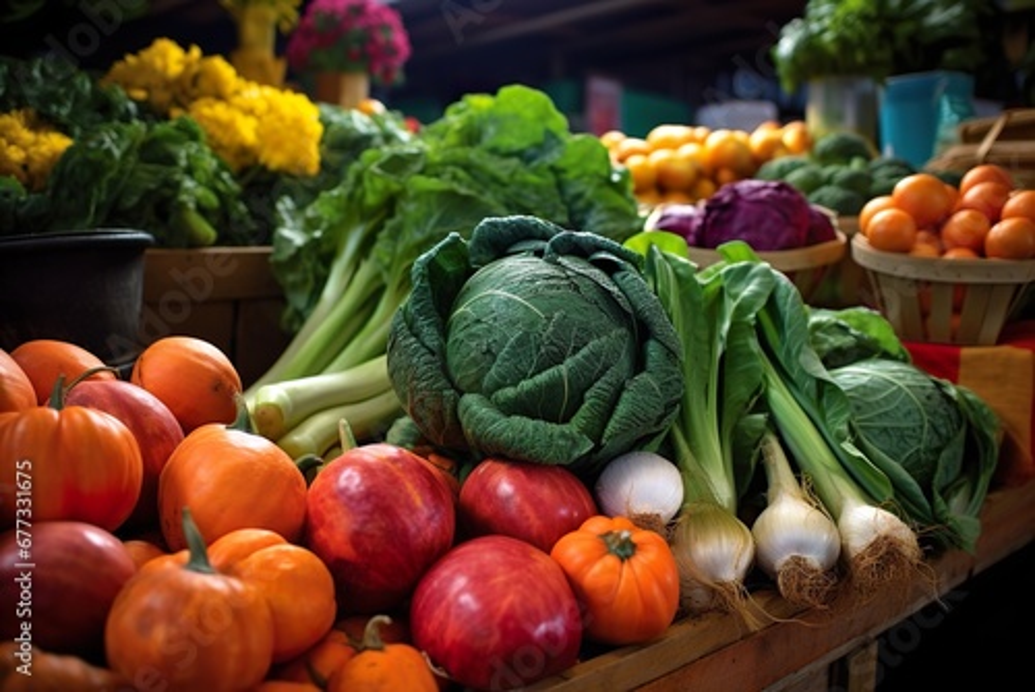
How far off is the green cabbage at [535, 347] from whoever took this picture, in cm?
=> Approximately 91.1 cm
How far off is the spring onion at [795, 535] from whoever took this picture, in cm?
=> Approximately 93.0 cm
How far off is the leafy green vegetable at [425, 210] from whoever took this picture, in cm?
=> Approximately 120.8 cm
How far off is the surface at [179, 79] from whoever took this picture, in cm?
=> Approximately 148.9 cm
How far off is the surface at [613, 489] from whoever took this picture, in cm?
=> Approximately 92.5 cm
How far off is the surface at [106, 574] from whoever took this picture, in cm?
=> Approximately 74.7 cm
